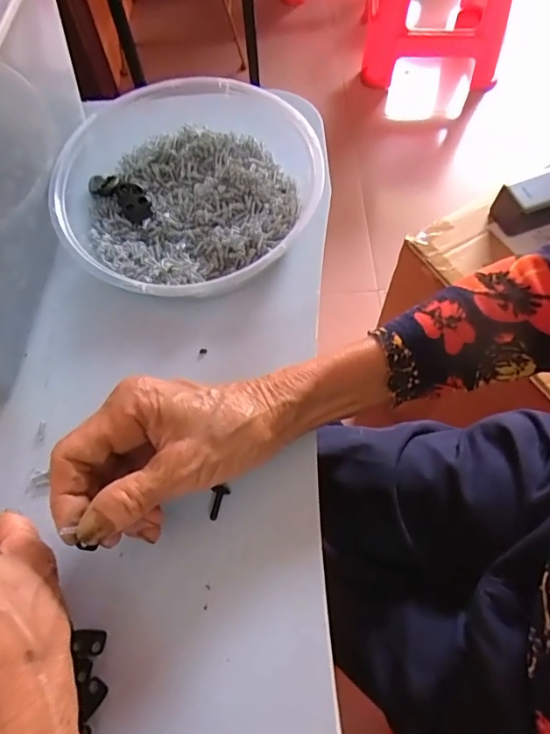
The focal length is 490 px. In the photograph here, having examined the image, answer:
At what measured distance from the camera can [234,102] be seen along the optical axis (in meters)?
0.382

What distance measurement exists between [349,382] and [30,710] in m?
0.205

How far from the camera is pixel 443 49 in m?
1.393

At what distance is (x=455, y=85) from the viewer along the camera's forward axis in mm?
1501

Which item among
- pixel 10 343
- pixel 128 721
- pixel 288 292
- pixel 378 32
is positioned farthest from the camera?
pixel 378 32

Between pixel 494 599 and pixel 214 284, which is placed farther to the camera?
pixel 494 599

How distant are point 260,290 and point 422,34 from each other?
1.418 m

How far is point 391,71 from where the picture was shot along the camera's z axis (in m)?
1.458

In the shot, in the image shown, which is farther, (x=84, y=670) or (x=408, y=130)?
(x=408, y=130)

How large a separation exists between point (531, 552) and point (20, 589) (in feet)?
1.120

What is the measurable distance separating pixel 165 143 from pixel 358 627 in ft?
1.392

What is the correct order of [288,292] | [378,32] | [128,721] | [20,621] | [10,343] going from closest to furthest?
1. [20,621]
2. [128,721]
3. [10,343]
4. [288,292]
5. [378,32]

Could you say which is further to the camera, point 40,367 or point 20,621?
point 40,367

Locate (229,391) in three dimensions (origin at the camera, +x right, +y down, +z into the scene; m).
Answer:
(-0.024, 0.013, 0.259)

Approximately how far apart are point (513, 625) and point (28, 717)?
0.326 meters

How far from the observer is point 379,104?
5.012ft

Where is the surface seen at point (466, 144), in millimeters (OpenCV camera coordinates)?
(612, -712, 1564)

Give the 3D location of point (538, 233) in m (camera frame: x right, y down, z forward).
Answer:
(0.356, -0.181, 0.663)

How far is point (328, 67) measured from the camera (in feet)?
5.354

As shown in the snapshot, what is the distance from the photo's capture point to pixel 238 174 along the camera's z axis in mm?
368

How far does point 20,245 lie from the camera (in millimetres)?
316

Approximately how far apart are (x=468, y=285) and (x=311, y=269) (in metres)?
0.110

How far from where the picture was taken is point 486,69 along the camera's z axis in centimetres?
143.0
